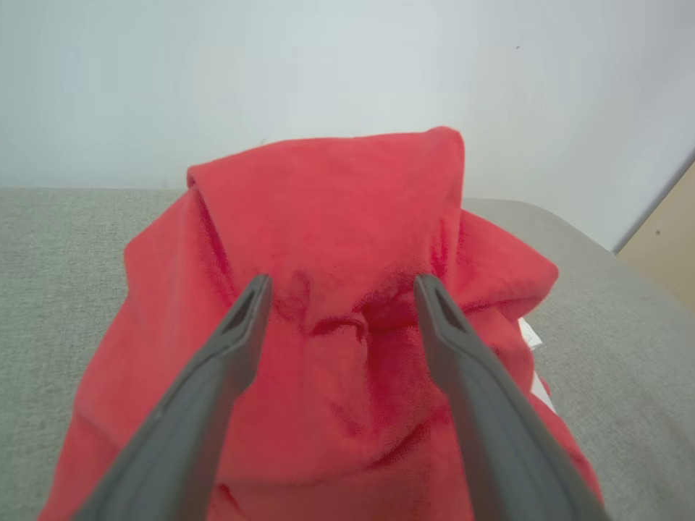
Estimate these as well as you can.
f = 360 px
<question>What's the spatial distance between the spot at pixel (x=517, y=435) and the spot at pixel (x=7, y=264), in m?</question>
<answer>about 0.257 meters</answer>
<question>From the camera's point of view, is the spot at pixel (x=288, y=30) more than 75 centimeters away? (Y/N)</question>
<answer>N</answer>
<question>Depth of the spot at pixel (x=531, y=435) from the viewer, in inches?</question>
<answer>about 2.4 inches</answer>
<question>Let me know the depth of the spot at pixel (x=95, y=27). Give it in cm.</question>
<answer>about 34.5 centimeters</answer>
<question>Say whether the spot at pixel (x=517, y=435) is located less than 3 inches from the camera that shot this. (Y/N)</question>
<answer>Y</answer>
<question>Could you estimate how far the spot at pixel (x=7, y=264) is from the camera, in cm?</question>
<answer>about 18.7 centimeters</answer>
